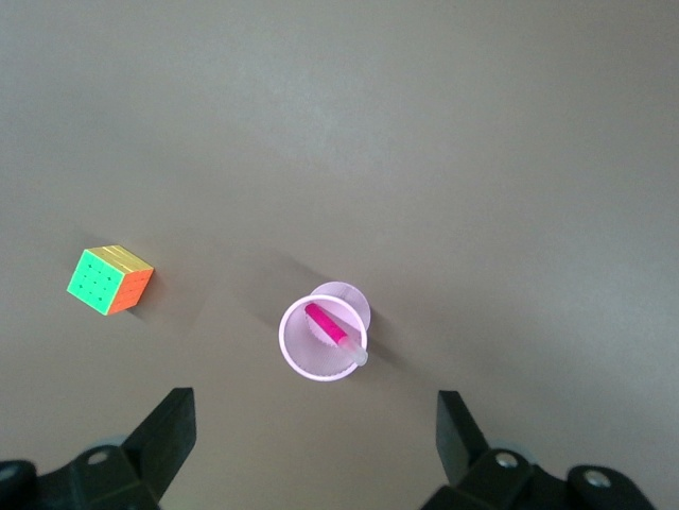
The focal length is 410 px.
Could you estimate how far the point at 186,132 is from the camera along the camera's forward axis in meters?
0.51

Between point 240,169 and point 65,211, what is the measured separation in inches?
9.95

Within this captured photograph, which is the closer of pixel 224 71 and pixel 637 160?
pixel 637 160

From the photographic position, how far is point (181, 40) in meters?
0.49

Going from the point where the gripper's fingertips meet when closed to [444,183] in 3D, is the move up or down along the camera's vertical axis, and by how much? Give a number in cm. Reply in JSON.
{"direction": "up", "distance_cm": 14.9}

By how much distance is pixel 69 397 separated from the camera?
57.8 cm

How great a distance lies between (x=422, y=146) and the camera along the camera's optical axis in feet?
1.53

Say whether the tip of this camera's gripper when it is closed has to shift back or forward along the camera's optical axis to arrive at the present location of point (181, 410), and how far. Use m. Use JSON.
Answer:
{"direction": "back", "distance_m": 0.026}

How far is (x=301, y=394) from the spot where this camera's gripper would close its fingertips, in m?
0.38

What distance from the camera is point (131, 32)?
50.1 centimetres

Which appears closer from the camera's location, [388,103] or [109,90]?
[388,103]

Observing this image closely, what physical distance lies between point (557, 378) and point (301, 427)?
1.040 ft

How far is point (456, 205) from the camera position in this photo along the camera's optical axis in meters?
0.47

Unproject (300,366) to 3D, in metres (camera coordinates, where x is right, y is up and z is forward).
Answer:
(-0.043, -0.110, 0.425)

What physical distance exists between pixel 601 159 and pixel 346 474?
0.48 metres

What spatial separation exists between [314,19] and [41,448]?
2.284 feet

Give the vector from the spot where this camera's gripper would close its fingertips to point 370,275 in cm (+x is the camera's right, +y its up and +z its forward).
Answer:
(4.4, 4.3, 32.9)

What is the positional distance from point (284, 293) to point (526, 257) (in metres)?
0.29

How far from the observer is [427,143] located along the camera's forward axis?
466 mm

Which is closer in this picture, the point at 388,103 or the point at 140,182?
the point at 388,103

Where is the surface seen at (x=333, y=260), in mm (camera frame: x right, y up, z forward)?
(-11, -2, 498)

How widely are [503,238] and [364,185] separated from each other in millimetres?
170

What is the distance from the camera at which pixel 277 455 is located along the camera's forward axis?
0.54 metres

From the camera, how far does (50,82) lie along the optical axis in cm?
52.4

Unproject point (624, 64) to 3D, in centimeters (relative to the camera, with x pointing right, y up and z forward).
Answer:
(29.5, 20.4, 42.7)
